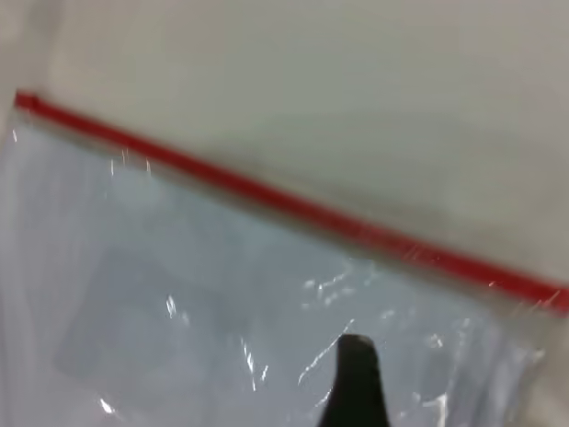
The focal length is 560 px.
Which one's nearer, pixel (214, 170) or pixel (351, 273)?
pixel (351, 273)

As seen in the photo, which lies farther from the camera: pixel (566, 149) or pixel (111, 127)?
pixel (111, 127)

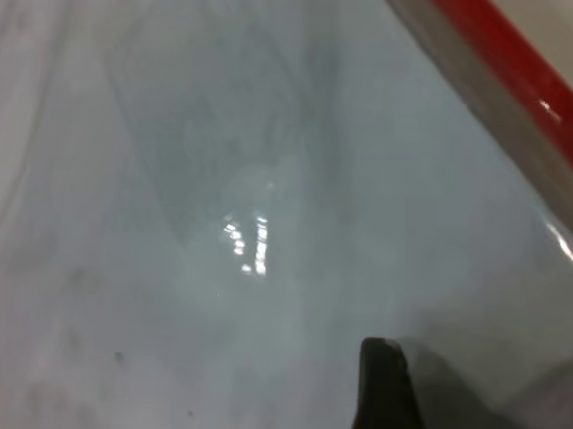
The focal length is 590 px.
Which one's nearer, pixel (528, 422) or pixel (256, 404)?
pixel (528, 422)

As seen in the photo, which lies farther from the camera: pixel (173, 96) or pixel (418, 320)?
pixel (173, 96)

